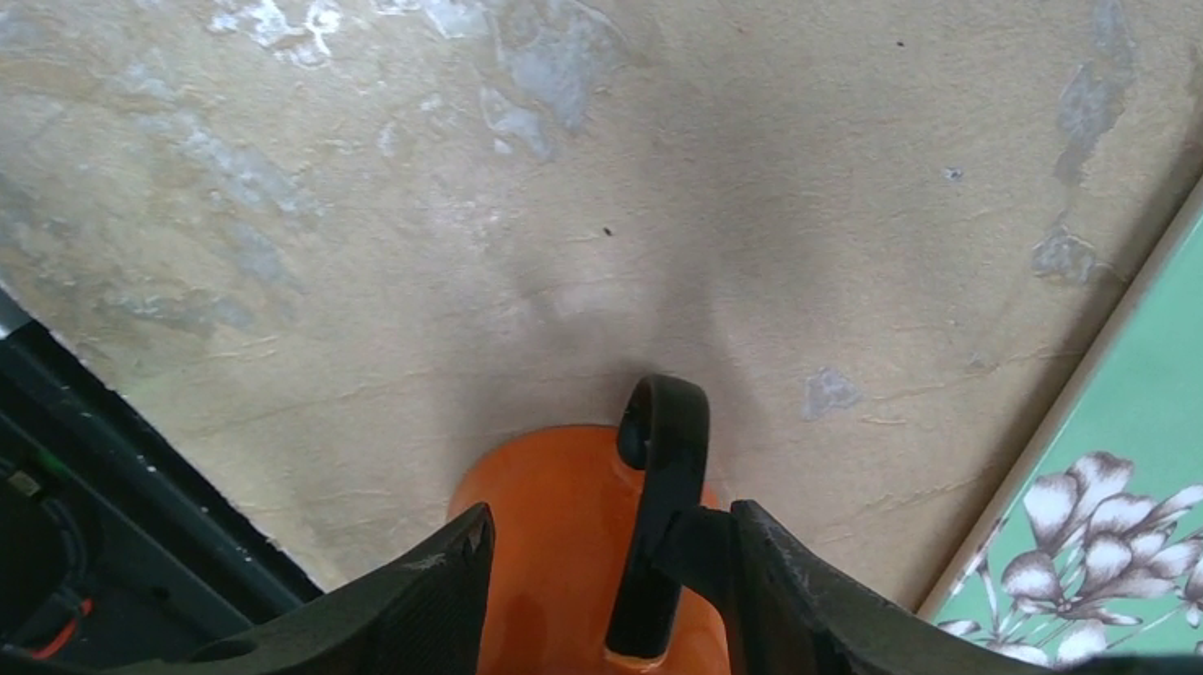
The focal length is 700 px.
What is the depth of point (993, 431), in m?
0.207
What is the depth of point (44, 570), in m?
0.194
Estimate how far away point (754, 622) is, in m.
0.124
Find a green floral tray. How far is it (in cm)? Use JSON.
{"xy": [1145, 548], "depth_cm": 23.0}
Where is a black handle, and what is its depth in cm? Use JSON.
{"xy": [661, 438], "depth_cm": 14.7}
